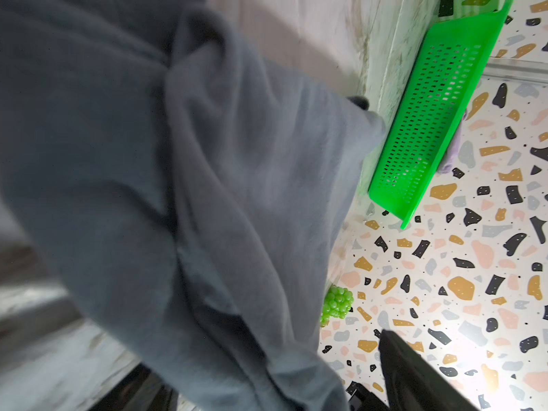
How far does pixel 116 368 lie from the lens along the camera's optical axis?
0.10m

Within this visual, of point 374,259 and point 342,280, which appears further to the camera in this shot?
point 342,280

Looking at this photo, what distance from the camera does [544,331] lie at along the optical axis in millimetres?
513

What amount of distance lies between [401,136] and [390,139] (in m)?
0.02

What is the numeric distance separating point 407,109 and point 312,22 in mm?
374

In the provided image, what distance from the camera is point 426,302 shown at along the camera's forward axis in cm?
63.6

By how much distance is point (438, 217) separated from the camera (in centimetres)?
61.2

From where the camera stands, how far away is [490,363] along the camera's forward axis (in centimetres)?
56.6

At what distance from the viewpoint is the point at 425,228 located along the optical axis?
627mm

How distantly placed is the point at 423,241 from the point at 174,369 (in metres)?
0.72

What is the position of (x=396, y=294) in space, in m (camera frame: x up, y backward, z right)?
(-0.252, -0.674, 0.373)

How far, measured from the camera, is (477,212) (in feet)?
1.87

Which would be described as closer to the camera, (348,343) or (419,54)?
(419,54)

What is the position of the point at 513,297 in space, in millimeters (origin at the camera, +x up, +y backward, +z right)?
(-214, -540, 599)

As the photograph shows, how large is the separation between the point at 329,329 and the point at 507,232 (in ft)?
1.86

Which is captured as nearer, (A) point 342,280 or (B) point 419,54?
(B) point 419,54

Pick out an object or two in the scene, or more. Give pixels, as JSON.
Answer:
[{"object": "bright green mesh basket", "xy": [432, 117]}]

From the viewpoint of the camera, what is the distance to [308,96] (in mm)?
101
